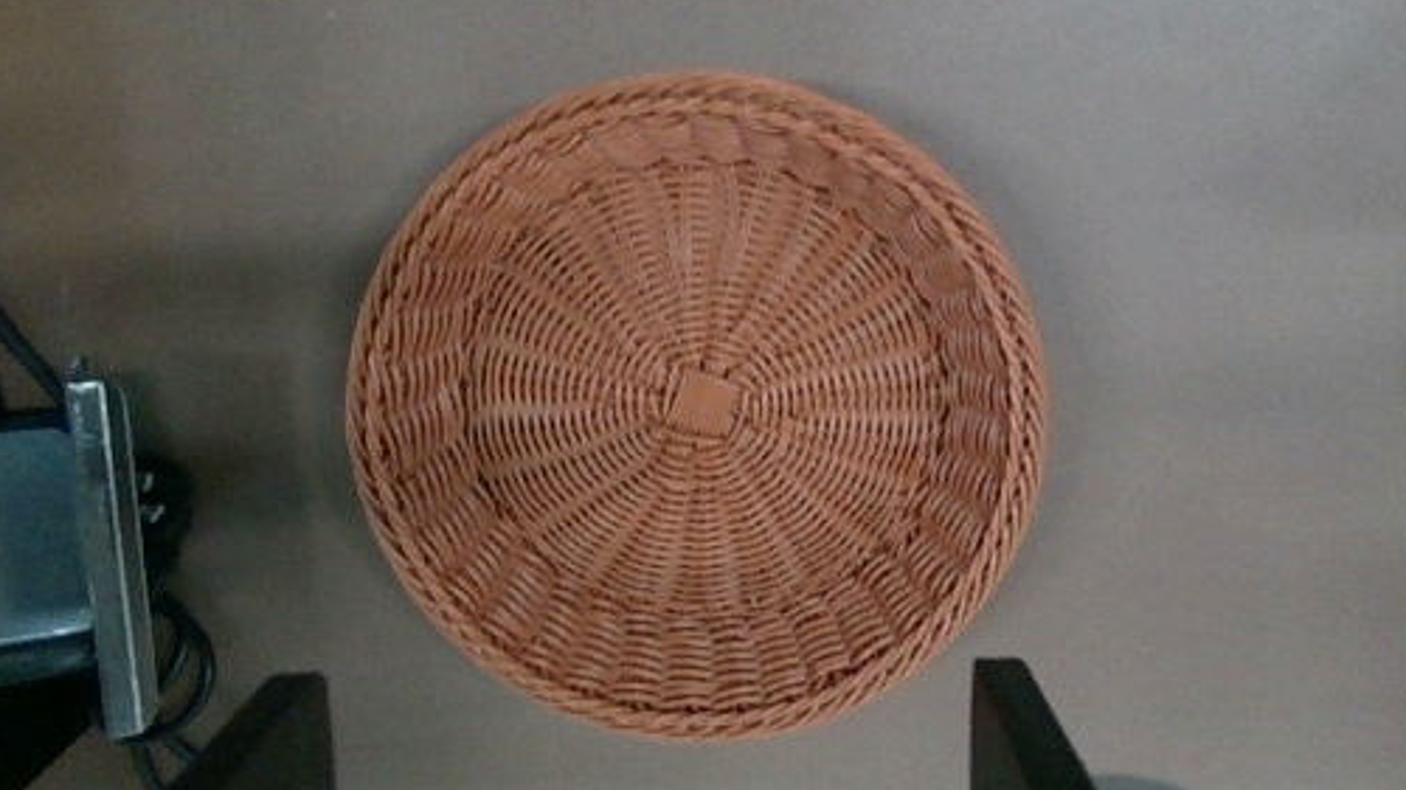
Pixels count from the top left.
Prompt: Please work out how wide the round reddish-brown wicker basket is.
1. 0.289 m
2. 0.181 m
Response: 1. 0.289 m

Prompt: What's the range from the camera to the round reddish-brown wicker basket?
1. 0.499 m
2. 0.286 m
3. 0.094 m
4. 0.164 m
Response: 1. 0.499 m

